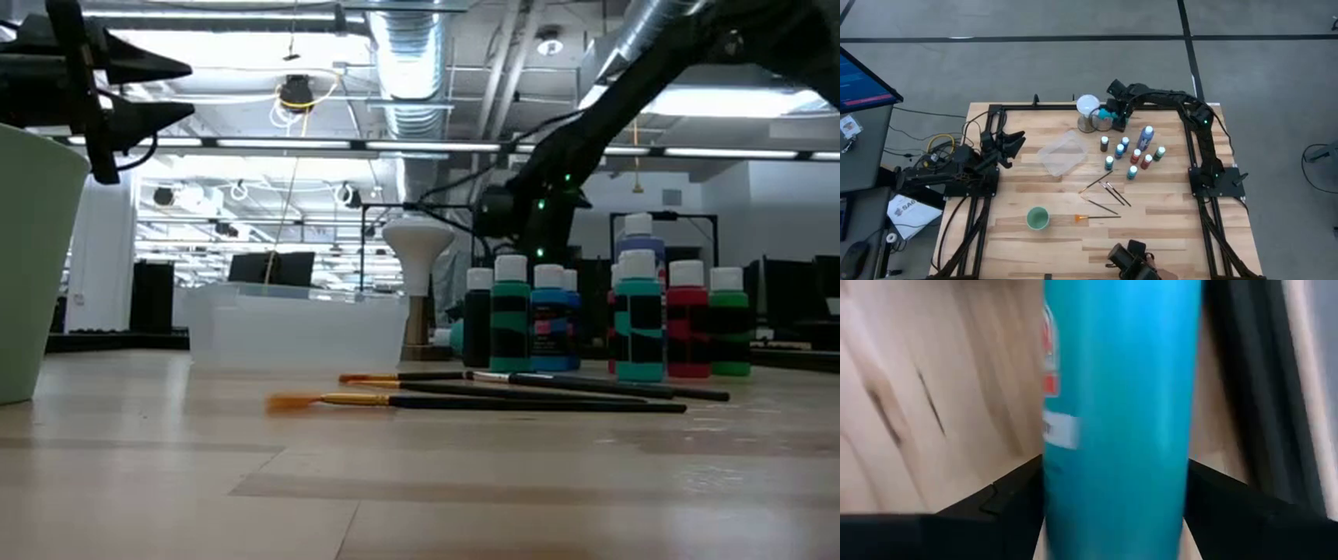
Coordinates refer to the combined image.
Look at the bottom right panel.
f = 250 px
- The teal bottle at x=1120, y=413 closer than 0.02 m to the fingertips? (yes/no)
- No.
